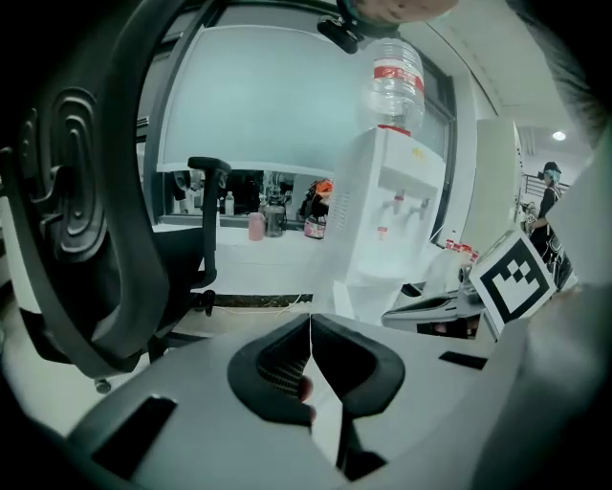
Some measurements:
[request] Say the depth of the dispenser at x=387, y=220. Give it in centimeters.
[reply] 38.7 cm.
[request] For this image, determine the depth of the spot at x=404, y=264. Give it in centimeters.
[reply] 45.4 cm.
[request] Could you estimate how far the spot at x=190, y=216 is from the camera, in centimeters?
[reply] 79.8 cm.
[request] Looking at this photo, is the spot at x=256, y=122 or the spot at x=396, y=227 farther from where the picture was taken?
[reply] The spot at x=256, y=122.
[request] Estimate the camera's range to the spot at x=423, y=235. Give it in centimeters.
[reply] 40.6 cm.
[request] How far away does the spot at x=244, y=335 sit from the point where this was shot, in centimeters?
[reply] 7.2 cm.
